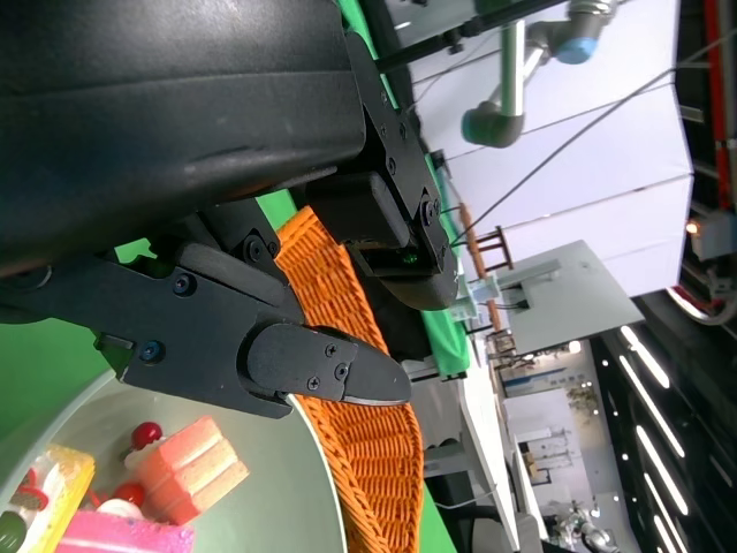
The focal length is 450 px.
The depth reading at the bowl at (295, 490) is 254 millimetres.
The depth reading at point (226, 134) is 65 millimetres.
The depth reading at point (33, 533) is 136 millimetres.
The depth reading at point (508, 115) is 1378 millimetres.
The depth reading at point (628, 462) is 5432 millimetres.
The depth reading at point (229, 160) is 66 millimetres.
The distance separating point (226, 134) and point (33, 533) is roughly 147 millimetres.
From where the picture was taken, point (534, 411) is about 5982 millimetres away.
